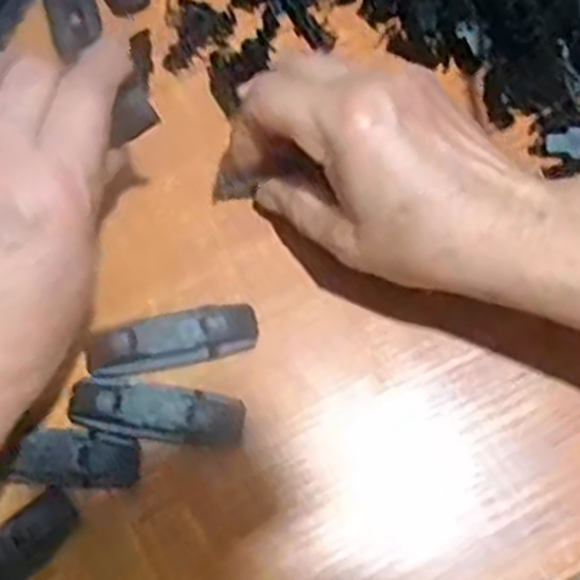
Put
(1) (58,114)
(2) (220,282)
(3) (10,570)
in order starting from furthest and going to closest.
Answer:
(2) (220,282) → (3) (10,570) → (1) (58,114)

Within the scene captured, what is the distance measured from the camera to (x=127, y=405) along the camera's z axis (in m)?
0.348

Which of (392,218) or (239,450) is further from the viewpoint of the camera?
(239,450)

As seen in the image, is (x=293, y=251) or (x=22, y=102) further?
(x=293, y=251)

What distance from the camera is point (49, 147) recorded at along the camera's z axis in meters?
0.281

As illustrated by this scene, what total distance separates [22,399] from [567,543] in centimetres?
22.1

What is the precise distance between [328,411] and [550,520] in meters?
0.097

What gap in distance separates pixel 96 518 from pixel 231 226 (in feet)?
0.451

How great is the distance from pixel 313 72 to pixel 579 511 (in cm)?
20.5

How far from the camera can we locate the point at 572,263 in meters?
0.308

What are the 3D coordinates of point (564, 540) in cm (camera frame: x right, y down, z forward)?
(10.8, 9.8, 35.8)

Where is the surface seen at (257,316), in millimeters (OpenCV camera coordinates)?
(-14, 11, 378)

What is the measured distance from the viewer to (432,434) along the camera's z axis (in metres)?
0.369

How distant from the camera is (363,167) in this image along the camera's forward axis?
0.309 m

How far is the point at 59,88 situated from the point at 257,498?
0.185m

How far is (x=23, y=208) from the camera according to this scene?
10.72 inches

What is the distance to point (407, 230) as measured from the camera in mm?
313

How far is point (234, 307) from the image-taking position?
0.367 metres

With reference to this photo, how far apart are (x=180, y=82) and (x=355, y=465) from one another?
19.2cm

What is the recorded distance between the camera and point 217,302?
378mm

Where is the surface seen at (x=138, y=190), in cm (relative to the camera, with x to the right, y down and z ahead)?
(-6.9, -4.6, 38.7)

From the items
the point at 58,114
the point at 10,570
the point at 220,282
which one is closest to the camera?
the point at 58,114

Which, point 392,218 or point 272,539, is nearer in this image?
point 392,218
